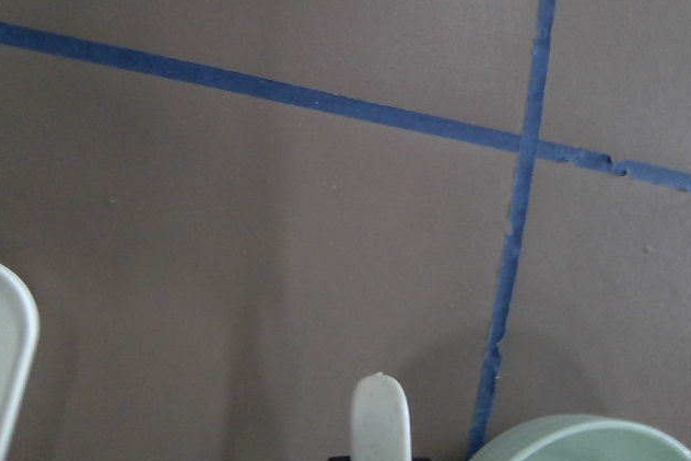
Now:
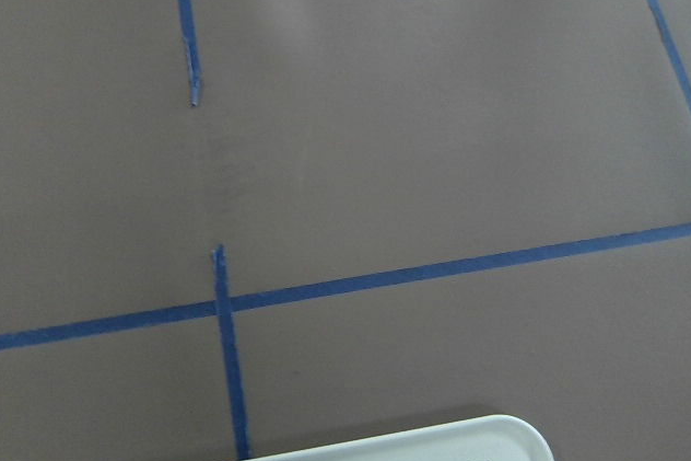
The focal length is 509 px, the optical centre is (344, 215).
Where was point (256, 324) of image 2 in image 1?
out of view
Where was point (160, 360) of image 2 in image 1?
out of view
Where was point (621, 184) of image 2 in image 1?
[373, 28]
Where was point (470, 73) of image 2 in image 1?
out of view
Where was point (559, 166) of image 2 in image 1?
out of view
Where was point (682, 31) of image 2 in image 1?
out of view
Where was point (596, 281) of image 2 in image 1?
[264, 145]
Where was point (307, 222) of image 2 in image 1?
out of view
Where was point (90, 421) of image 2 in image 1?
out of view
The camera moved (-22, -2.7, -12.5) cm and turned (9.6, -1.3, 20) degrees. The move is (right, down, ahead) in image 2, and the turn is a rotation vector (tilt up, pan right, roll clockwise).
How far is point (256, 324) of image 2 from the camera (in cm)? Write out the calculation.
Same point in image 1: out of view, so can't triangulate
Depth ≈ 34.1 cm
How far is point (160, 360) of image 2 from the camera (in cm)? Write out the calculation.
Same point in image 1: out of view, so can't triangulate
Depth ≈ 33.0 cm
